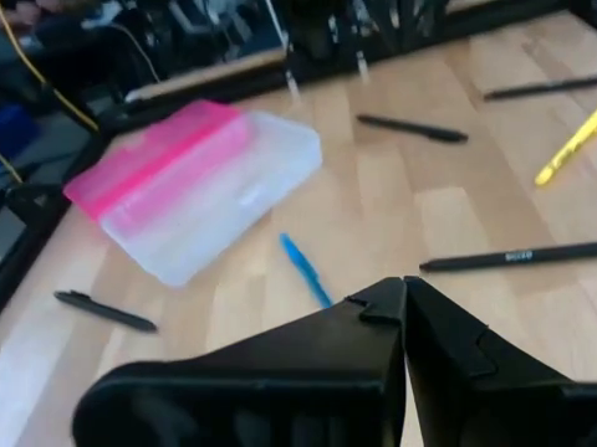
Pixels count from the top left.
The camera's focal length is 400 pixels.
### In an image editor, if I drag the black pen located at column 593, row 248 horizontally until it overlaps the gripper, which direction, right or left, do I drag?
Left

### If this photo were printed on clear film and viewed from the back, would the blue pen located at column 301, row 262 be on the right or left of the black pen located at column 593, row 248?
Right

